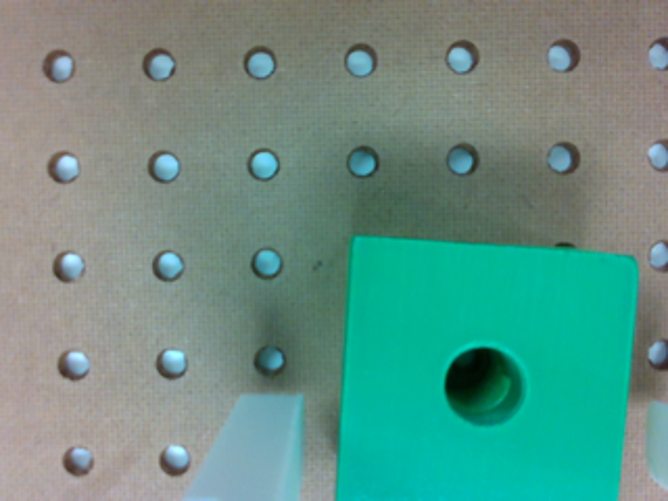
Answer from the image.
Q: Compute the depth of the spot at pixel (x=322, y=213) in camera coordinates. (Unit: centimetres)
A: approx. 16.3 centimetres
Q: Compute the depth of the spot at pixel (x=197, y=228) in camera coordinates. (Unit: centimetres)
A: approx. 16.4 centimetres
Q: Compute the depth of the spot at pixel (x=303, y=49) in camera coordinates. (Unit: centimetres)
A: approx. 16.1 centimetres
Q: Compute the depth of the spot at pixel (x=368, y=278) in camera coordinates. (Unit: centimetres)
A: approx. 13.3 centimetres
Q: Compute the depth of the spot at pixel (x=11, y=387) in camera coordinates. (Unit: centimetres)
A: approx. 16.7 centimetres
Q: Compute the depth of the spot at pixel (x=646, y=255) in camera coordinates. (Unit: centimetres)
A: approx. 16.3 centimetres
